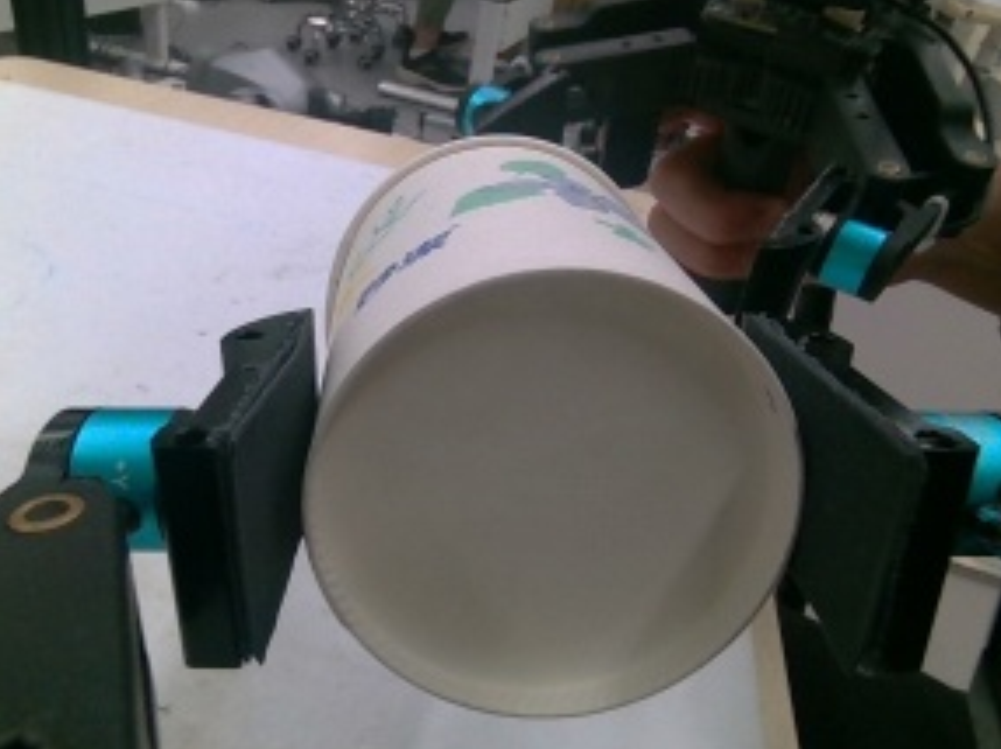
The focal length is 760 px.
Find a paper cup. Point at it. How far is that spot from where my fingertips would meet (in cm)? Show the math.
Where the fingertips would meet: at (523, 409), depth ≈ 11.4 cm
Paper cup: at (554, 474), depth ≈ 8.1 cm
Ahead = object depth - fingertip depth = 8.1 - 11.4 = -3.3 cm
Right of the fingertips ≈ 0.1 cm
Down from the fingertips ≈ 0.5 cm
Total distance = √(ahead² + right² + down²) = √((-3.3)² + 0.1² + 0.5²) = 3.3 cm
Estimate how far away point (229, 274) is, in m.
0.360
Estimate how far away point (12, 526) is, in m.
0.065
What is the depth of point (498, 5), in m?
2.479
